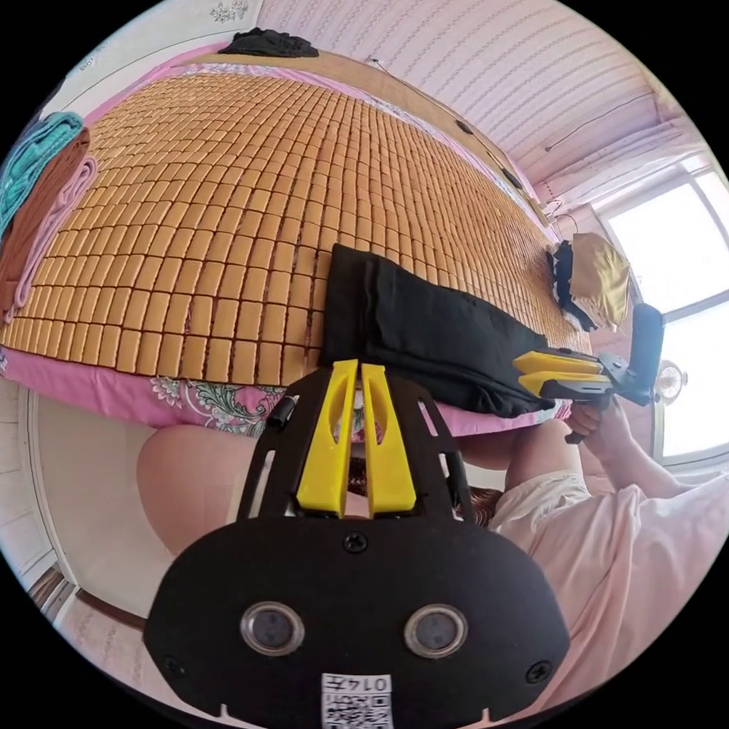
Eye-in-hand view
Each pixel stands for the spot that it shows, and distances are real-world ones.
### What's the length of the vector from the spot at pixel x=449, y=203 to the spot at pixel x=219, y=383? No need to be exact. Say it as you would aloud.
Fifty-eight centimetres.

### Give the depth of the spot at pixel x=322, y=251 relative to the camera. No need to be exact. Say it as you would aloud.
Twenty-five centimetres.

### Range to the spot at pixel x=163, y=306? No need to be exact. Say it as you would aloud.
Seventeen centimetres.

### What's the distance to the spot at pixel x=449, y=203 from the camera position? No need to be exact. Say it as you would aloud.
Forty-four centimetres.

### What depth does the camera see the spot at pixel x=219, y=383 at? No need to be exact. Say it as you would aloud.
Nineteen centimetres.

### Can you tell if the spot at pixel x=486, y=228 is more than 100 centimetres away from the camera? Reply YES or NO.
NO.

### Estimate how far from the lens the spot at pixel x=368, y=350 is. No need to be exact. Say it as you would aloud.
Twenty-four centimetres.

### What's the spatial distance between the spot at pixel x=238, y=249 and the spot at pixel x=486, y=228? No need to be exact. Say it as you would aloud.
Fifty-nine centimetres.

